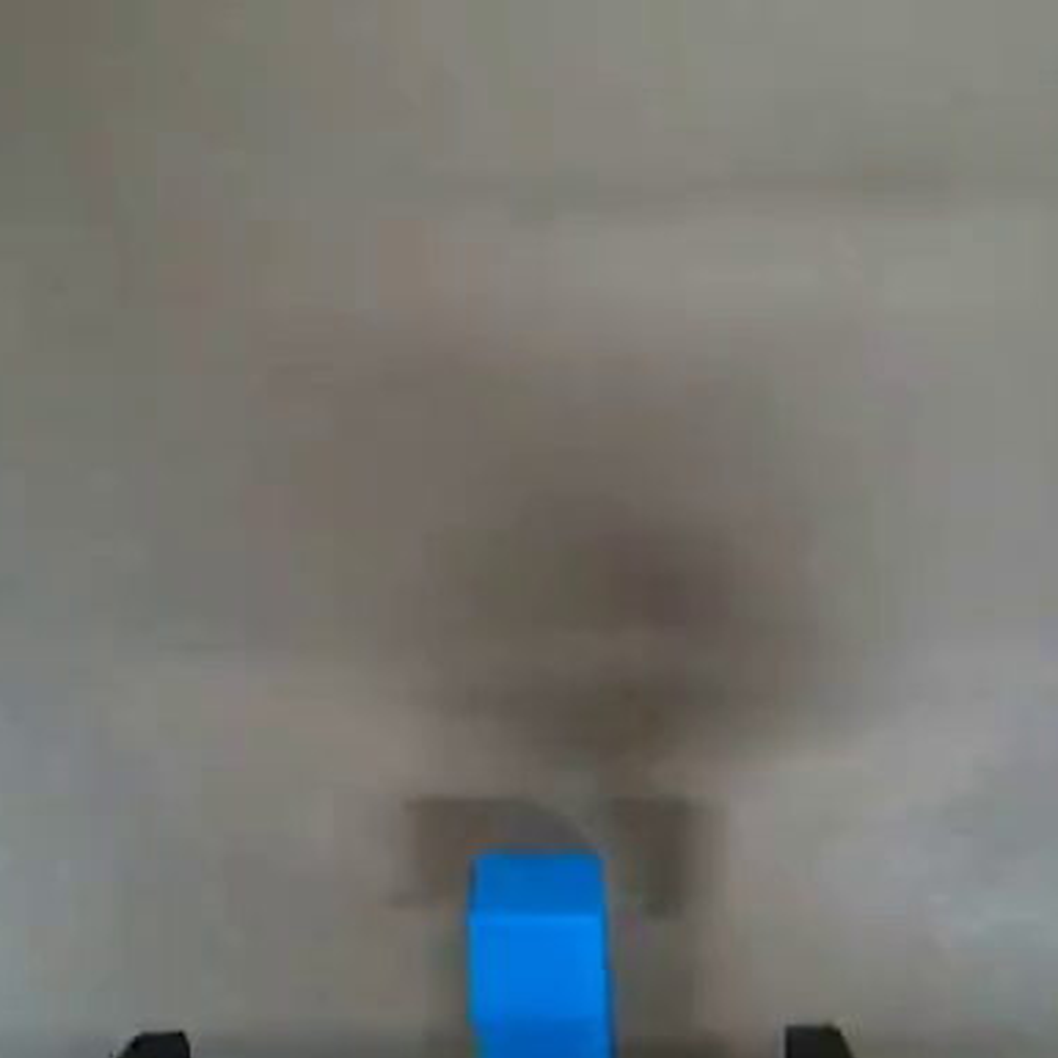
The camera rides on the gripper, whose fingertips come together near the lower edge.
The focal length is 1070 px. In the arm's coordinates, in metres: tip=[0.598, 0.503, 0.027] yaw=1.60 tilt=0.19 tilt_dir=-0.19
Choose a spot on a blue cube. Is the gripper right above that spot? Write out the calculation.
Blue cube: pixel (541, 990)
Going straight down, the gripper lands at: (498, 1039)
Error right in the picture ~ 0.008 m
Error up in the picture ~ 0.020 m
Picture right, in the arm's axes = (cos(yaw), sin(yaw)) = (cos(1.60), sin(1.60)) = (-0.029, 1.000)
Picture up, in the arm's axes = (-sin(yaw), cos(yaw)) = (-1.000, -0.029)
Move = error right * picture right + error up * picture up = 0.008 * (-0.029, 1.000) + 0.020 * (-1.000, -0.029) = (-0.020, 0.007) m
New position = tip + move = (0.598, 0.503) + (-0.020, 0.007) = (0.578, 0.510) m
Distance to move = sqrt((-0.020)**2 + 0.007**2) = 0.021 m
Lined up (within 0.02 m)? 0.021 >= 0.02, so no
